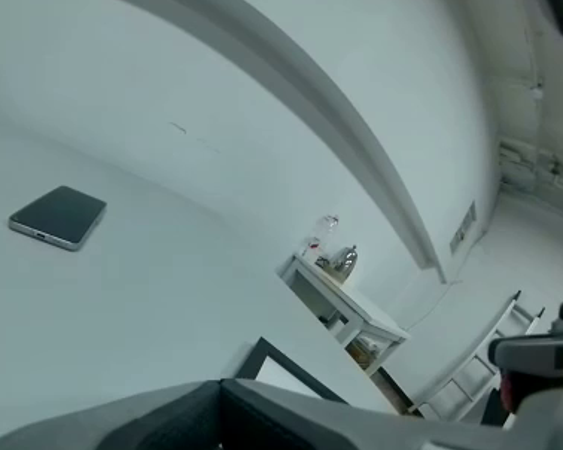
Under 30 cm from the camera, point <81, 288>?
A. No B. Yes
B. Yes

Under 90 cm from the camera, point <379, 194>?
A. No B. Yes
A. No

Under 20 cm from the camera, point <204, 255>?
A. Yes B. No
B. No

Under 24 cm from the camera, point <46, 102>?
A. No B. Yes
A. No

Under 30 cm from the camera, point <161, 356>?
A. No B. Yes
B. Yes

Under 22 cm from the camera, point <273, 282>?
A. No B. Yes
A. No

What distance is point <93, 242> from the camera at?
A. 29.5 cm B. 18.9 cm
B. 18.9 cm

How long would a straight line from point <204, 255> to point <161, 356> be?
A. 6.0 cm B. 25.6 cm C. 12.4 cm
B. 25.6 cm

